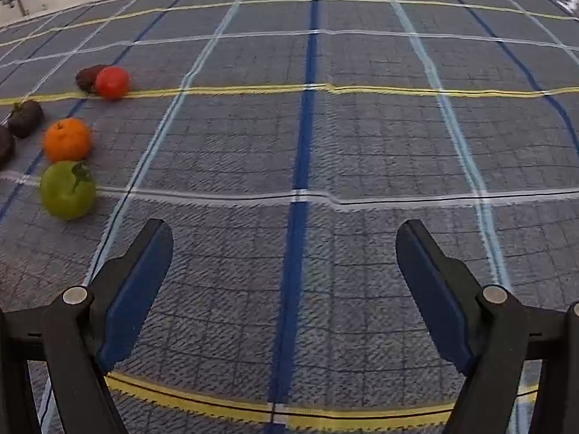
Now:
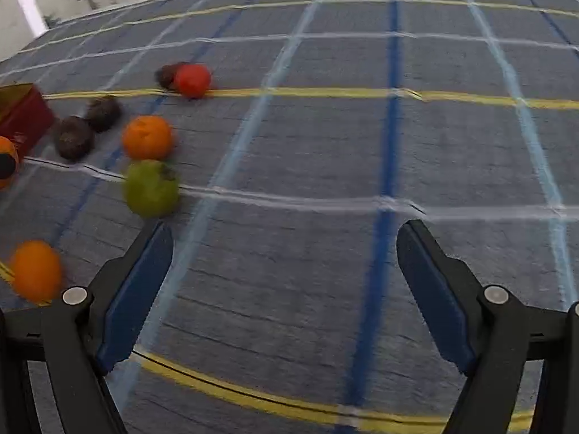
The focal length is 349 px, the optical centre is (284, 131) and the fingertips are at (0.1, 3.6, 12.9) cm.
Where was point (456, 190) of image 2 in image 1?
[374, 180]
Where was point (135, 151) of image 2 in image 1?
[55, 154]
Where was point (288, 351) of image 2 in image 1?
[208, 349]
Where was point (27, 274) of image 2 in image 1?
out of view
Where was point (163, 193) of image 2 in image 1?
[78, 194]
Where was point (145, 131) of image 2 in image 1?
[63, 134]
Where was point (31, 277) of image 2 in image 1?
out of view
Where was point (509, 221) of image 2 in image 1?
[430, 209]
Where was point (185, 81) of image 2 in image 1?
[104, 83]
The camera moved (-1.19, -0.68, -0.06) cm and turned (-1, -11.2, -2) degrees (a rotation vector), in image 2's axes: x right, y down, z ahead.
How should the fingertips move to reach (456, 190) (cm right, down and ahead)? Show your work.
In image 1: (374, 180)
Lens distortion: too large to triangulate
Depth ≈ 17.8 cm
Right of the camera ≈ 9.7 cm
Down from the camera ≈ 3.3 cm
Offset = (right, down, depth) - fingertips = (9.7, 3.3, 17.8) - (0.1, 3.6, 12.9) = (9.6, -0.3, 4.9) cm
If I closed now, would that point be between the fingertips? no
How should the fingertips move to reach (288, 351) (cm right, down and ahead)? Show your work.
In image 1: (208, 349)
Lens distortion: too large to triangulate
Depth ≈ 13.0 cm
Right of the camera ≈ 0.2 cm
Down from the camera ≈ 9.6 cm
Offset = (right, down, depth) - fingertips = (0.2, 9.6, 13.0) - (0.1, 3.6, 12.9) = (0.1, 6.0, 0.1) cm
If I closed now, would that point be between the fingertips? no
